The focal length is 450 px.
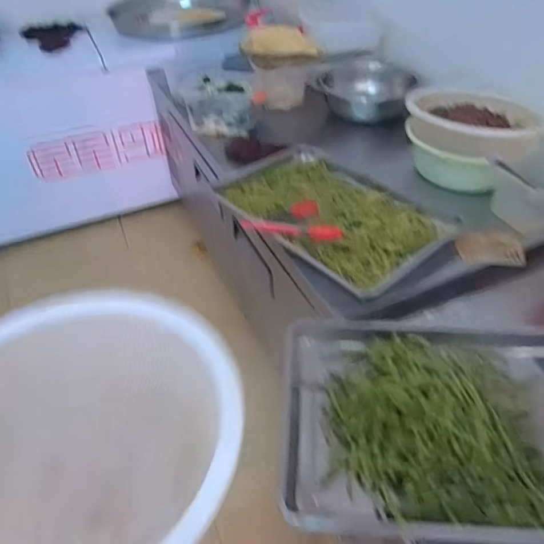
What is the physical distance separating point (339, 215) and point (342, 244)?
10.3 centimetres

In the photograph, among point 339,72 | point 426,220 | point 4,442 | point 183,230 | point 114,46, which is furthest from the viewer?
point 183,230

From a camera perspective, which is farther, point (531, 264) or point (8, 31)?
point (8, 31)

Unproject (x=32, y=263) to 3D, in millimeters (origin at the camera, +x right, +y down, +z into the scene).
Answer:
(-1000, -35, 1887)

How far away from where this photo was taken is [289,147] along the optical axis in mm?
1262

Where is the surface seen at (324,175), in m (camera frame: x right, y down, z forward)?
(0.141, -0.257, 1.209)

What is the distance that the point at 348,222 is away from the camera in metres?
1.08

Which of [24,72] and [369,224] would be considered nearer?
[369,224]

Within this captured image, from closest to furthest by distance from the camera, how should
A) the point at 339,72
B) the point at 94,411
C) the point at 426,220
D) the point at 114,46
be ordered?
the point at 94,411 < the point at 426,220 < the point at 339,72 < the point at 114,46

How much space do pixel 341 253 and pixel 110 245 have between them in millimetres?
1350

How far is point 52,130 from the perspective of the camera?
1647mm

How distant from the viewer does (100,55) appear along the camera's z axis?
1.62 m

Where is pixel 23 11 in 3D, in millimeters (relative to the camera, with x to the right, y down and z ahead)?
(-820, -862, 1494)

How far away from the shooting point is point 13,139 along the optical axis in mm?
1581

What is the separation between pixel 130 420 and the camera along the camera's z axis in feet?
1.70

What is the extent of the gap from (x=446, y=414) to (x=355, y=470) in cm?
16.8

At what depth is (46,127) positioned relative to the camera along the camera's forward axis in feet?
5.35

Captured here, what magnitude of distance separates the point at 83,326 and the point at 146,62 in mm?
1395

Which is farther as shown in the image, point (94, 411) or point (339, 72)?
point (339, 72)

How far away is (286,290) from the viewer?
118.4cm

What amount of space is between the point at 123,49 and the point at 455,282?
1.44 meters

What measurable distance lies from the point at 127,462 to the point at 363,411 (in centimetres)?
38.8

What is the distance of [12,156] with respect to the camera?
1.59m
